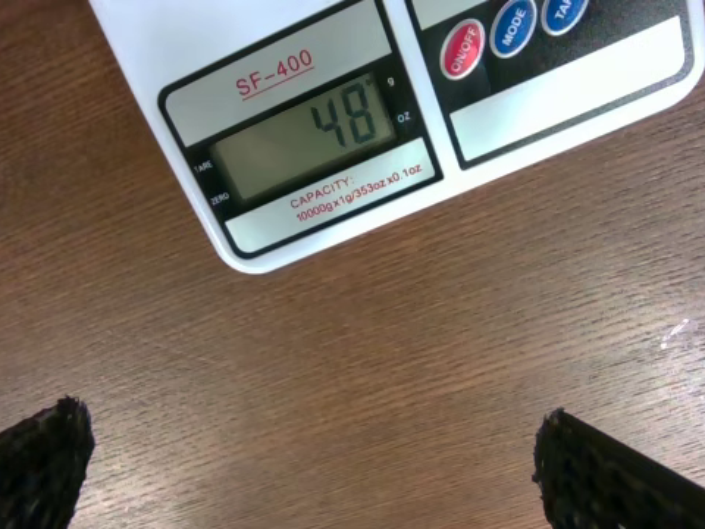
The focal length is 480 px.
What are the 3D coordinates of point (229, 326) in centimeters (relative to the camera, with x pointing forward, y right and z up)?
(17.2, -4.5, -2.3)

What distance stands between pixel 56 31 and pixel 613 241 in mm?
198

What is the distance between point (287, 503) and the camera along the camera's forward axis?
0.19m

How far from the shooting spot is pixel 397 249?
0.17 m

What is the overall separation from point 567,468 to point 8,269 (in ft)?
0.61

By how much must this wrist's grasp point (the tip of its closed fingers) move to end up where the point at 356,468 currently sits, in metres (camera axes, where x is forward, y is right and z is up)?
(0.091, 0.008, -0.045)

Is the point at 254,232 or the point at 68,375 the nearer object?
the point at 254,232

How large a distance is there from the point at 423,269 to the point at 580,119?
6.6 cm

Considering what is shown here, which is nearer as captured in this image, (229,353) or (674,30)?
(674,30)

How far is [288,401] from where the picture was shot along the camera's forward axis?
0.587 feet

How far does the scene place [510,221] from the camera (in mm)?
165

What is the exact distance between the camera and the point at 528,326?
0.568ft

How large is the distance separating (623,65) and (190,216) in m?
0.14

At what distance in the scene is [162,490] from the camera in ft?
0.61

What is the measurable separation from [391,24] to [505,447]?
0.15 metres

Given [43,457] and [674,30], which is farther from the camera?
[674,30]

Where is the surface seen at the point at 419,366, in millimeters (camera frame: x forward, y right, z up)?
(176, 24, -37)

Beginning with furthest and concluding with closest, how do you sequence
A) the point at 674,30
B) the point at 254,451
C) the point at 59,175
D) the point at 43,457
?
the point at 254,451 > the point at 59,175 > the point at 674,30 > the point at 43,457

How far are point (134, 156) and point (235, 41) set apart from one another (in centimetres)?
5.6

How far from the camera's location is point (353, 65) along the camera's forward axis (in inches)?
5.27

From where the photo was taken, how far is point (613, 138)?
0.16 m

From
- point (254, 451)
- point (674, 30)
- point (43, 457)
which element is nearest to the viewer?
point (43, 457)

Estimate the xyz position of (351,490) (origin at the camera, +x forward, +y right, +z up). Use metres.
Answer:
(0.188, -0.001, -0.089)

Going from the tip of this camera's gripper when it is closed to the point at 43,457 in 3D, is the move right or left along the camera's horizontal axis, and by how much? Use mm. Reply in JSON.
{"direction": "left", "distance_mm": 45}

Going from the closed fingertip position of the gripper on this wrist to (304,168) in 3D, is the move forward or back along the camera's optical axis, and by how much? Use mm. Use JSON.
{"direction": "forward", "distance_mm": 48}

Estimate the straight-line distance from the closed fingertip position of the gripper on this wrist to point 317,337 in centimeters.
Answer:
7.9

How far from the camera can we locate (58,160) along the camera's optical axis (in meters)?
0.16
